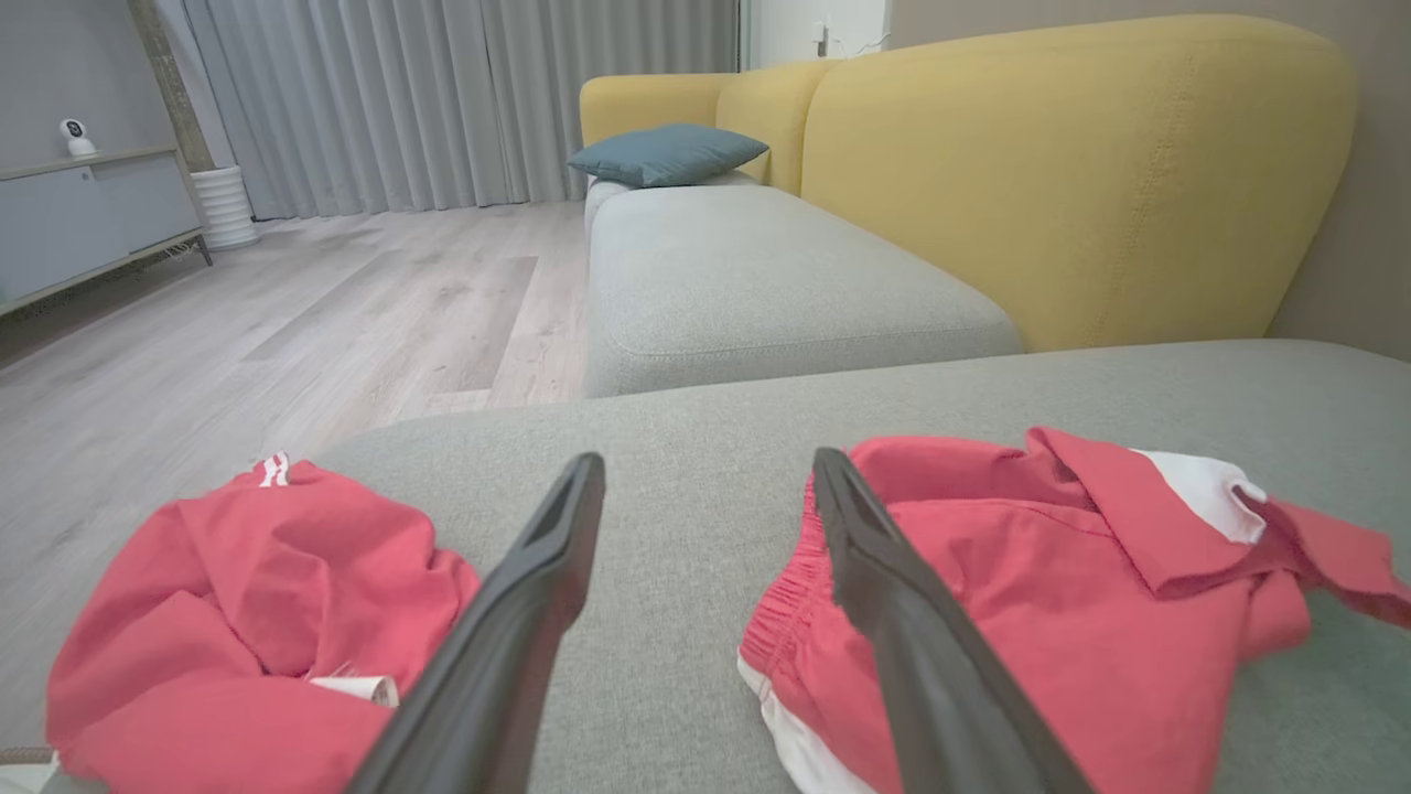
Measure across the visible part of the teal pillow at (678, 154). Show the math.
Actual span ≈ 64.8 cm
Opposite edges: (569, 164), (768, 146)
Apparent span = √((768 − 569)² + (164 − 146)²) = 200 px
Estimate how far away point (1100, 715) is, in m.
0.176
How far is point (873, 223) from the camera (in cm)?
114.4
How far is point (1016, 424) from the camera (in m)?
0.379
